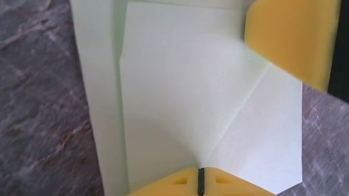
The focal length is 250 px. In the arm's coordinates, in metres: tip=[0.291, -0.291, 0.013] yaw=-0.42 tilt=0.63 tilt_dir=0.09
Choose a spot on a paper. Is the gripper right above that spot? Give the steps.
Paper: at (188, 83)
Where the gripper would land: (197, 177)
Error right in the picture ≈ -0.004 m
Error up in the picture ≈ 0.038 m
Picture right, in the arm's axes = (cos(yaw), sin(yaw)) = (cos(-0.42), sin(-0.42)) = (0.913, -0.408)
Picture up, in the arm's axes = (-sin(yaw), cos(yaw)) = (0.408, 0.913)
Move = error right × picture right + error up × picture up = -0.004 × (0.913, -0.408) + 0.038 × (0.408, 0.913) = (0.012, 0.036) m
Goal = tip + move = (0.291, -0.291) + (0.012, 0.036) = (0.303, -0.255) m
Length of the move = √(0.012² + 0.036²) = 0.038 m
Lined up (within 0.02 m)? 0.038 ≥ 0.02, so no
